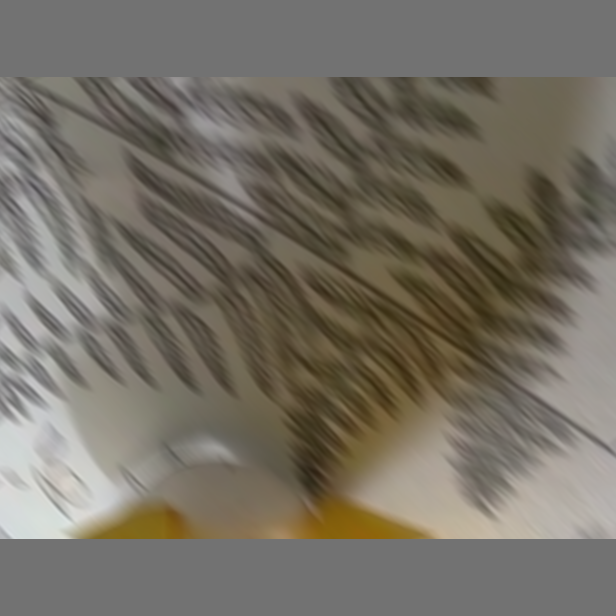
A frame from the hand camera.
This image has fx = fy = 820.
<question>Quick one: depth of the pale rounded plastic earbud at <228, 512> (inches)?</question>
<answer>3.7</answer>
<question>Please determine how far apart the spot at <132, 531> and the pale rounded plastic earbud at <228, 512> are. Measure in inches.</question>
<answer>0.5</answer>
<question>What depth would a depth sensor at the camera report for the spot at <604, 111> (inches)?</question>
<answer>2.5</answer>
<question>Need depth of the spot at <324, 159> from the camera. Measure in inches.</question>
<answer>2.9</answer>
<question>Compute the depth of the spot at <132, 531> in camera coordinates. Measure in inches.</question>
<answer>3.3</answer>
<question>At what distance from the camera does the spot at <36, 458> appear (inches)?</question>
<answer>4.4</answer>
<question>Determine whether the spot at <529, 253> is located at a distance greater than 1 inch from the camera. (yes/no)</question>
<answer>Yes.</answer>
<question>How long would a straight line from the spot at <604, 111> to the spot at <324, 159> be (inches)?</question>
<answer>0.9</answer>
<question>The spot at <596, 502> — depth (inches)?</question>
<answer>3.3</answer>
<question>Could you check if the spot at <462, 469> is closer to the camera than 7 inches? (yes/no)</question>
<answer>Yes.</answer>
